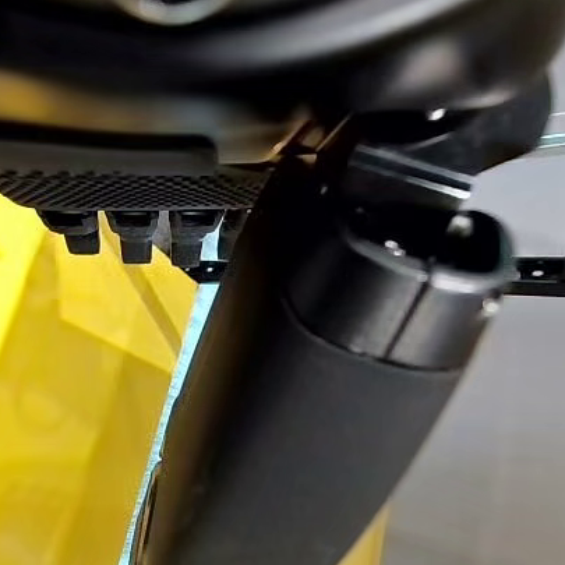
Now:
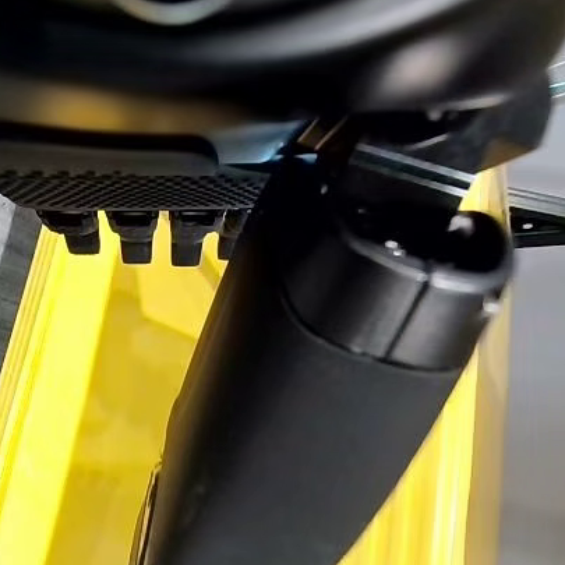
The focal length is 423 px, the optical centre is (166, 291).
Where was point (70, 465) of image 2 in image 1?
out of view
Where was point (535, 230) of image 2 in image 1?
hidden
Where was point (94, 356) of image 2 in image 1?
[0, 353]
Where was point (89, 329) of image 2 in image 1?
out of view
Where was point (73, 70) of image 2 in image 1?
on the gripper
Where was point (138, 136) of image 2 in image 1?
on the gripper
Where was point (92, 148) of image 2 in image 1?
on the gripper
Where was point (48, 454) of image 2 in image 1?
out of view
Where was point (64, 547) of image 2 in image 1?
out of view
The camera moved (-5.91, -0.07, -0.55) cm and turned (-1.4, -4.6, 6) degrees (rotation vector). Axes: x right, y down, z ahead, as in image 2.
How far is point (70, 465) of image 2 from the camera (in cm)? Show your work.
Same point in image 1: out of view, so can't triangulate
Estimated depth: about 50.9 cm
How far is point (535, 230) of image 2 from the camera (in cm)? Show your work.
Same point in image 1: hidden, so can't triangulate
Estimated depth: about 56.3 cm
